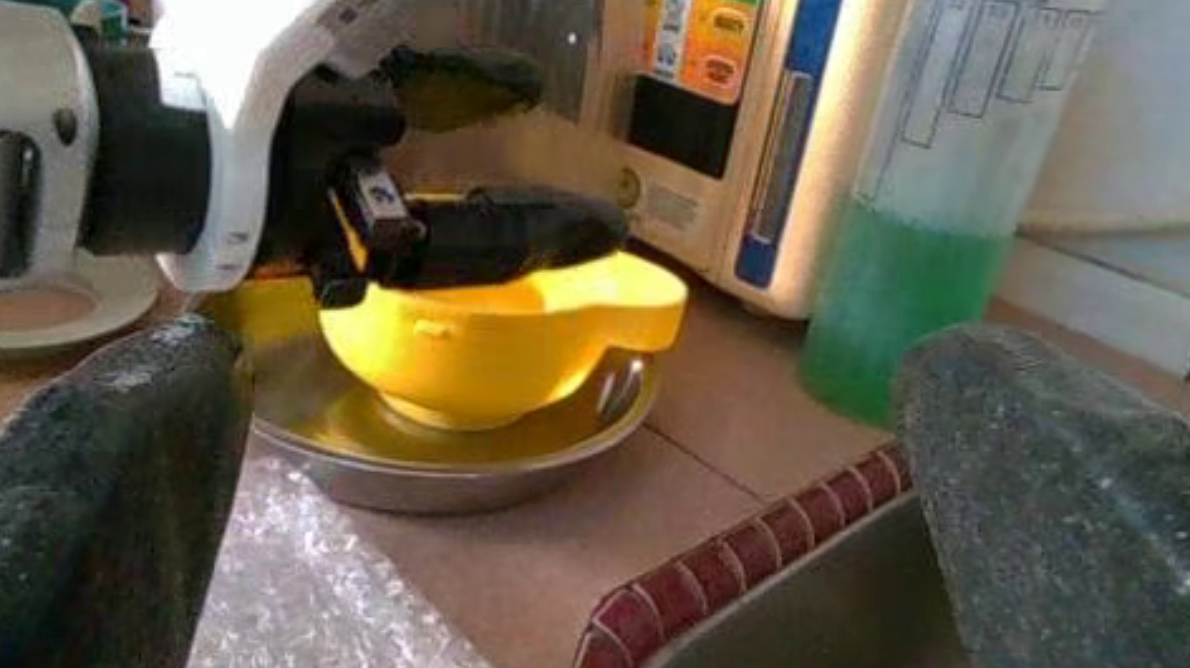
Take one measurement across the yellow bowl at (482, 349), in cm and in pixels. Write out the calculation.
True span ≈ 11.1 cm
Opposite edges: (343, 367), (681, 324)
Span in the image = √((681 − 343)² + (367 − 324)²) = 341 px
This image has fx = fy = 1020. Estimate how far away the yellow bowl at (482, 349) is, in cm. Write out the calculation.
Depth = focal length × true span ÷ span in the image = 1020 × 11.1 ÷ 341 = 33.2 cm
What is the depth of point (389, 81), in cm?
25.2
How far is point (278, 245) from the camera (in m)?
0.240
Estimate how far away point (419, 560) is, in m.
0.287
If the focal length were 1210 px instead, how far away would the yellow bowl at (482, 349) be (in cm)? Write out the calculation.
Depth = focal length × true span ÷ span in the image = 1210 × 11.1 ÷ 341 = 39.4 cm
